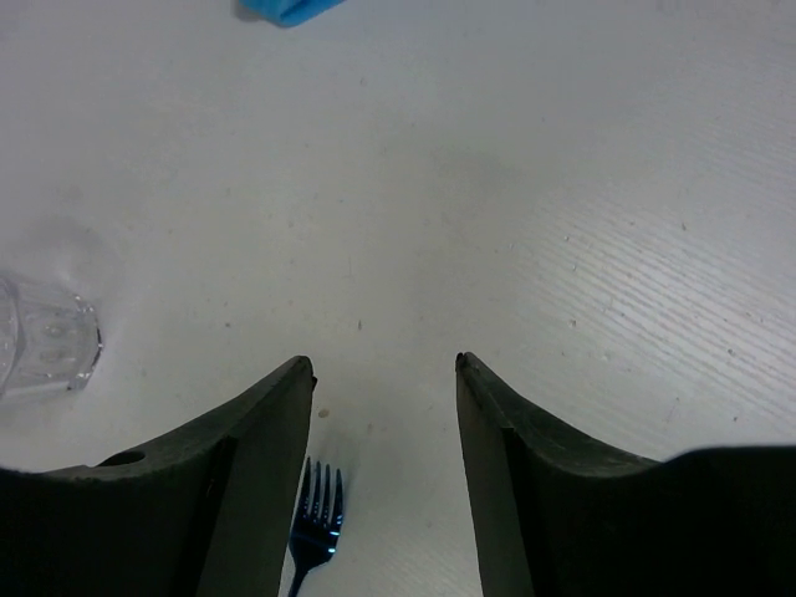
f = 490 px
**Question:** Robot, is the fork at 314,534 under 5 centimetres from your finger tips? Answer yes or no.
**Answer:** no

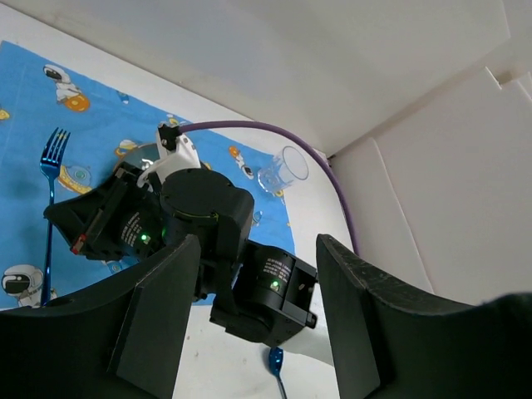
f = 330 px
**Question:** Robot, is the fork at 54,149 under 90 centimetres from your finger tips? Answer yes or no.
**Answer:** yes

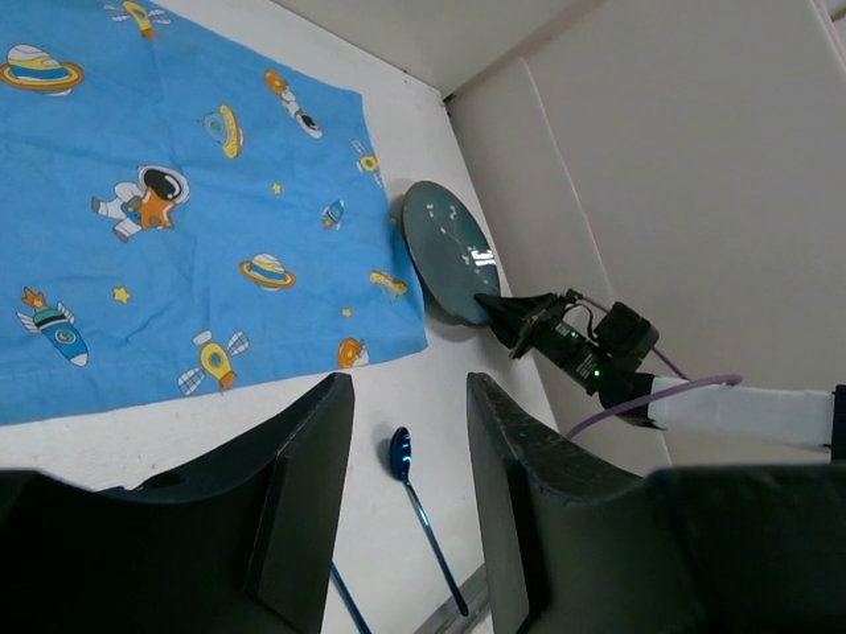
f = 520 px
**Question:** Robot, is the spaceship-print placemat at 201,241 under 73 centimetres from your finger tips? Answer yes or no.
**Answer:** yes

